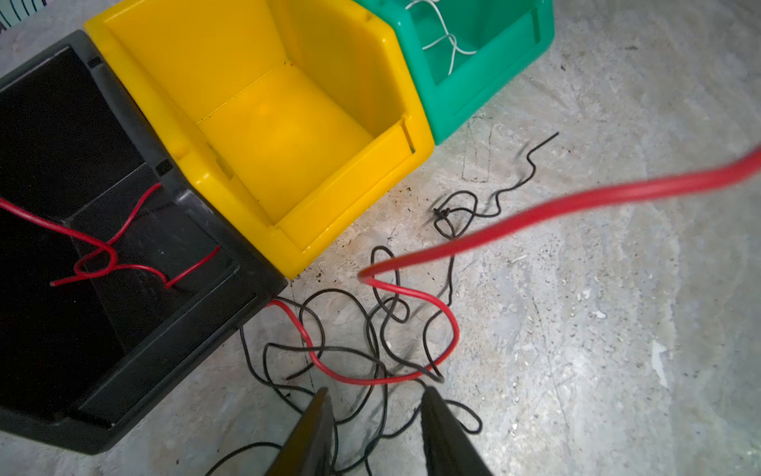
### The black bin at <101, 342> or the green plastic bin at <508, 38>: which is farther from the fingertips of the gripper?
the green plastic bin

### how far and which way, in camera directions (left/right, up/down, forward/back), is the black bin at <101, 342> from the yellow bin at <273, 91>?
left: 79 millimeters / down: 179 millimeters / back: 68 millimeters

